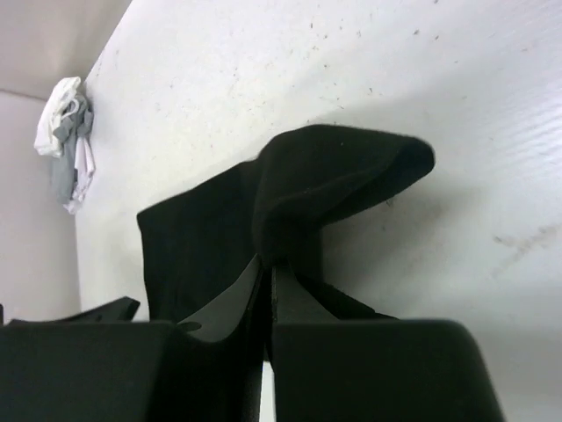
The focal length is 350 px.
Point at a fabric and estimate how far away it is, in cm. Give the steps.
Position in the image: (47, 144)
Endpoints: (45, 155), (65, 78)
Size in the image = sqrt((65 - 45)**2 + (155 - 78)**2) = 80 px
Actual size ~ 16.0 cm
Depth = focal length * actual size / size in the image = 350 * 16.0 / 80 = 70.0 cm
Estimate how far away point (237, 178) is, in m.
0.324
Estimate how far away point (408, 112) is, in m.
0.221
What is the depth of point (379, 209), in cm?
23.5
